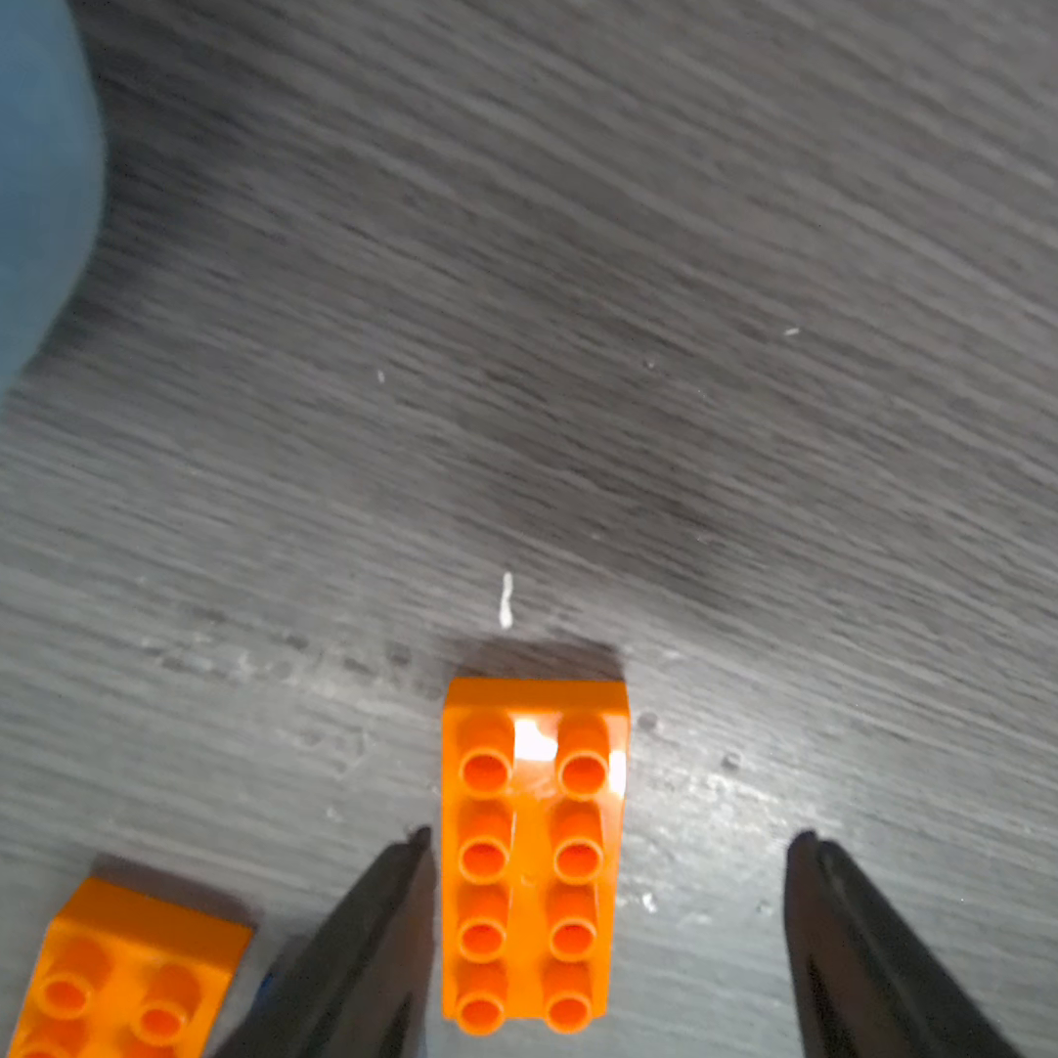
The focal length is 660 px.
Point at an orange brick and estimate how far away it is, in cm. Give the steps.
Location: (533, 784)
Edge pixels: (527, 1016), (537, 680)
Size in the image = √((537 - 527)² + (1016 - 680)²) = 336 px
Actual size ≈ 6.1 cm
Depth = focal length × actual size / size in the image = 660 × 6.1 / 336 = 12.0 cm
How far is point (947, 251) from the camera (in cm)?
10.3
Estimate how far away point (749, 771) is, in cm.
12.5
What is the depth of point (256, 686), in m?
0.11
